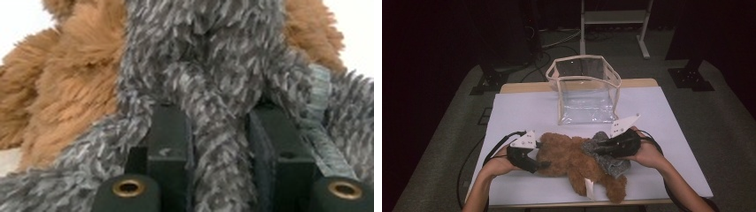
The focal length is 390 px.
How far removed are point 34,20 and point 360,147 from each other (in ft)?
0.83

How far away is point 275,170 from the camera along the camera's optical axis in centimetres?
7.3

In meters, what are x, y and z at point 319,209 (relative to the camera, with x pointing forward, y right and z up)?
(0.066, 0.022, -0.017)

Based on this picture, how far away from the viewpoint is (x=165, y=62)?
0.318ft

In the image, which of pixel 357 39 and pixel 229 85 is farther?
pixel 357 39

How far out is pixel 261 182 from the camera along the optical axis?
80mm

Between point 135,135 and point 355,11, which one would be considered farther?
point 355,11

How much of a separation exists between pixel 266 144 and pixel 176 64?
3.2 cm

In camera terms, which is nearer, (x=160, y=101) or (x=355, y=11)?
(x=160, y=101)

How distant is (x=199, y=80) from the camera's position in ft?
0.31

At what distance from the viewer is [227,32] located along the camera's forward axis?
0.10m

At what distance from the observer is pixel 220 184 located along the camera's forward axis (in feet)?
0.26

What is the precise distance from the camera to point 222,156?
0.08 meters

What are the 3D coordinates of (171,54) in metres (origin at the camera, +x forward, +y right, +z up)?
(0.096, -0.004, 0.013)

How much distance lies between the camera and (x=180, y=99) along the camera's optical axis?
9.4 cm

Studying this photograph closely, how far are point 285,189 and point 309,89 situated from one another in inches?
1.25

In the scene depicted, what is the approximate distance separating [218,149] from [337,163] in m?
0.03

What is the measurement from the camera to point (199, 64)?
3.84 inches

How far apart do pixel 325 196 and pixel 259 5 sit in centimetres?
5.0

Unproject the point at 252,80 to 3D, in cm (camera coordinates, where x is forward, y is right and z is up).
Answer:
(9.5, 1.6, 0.6)
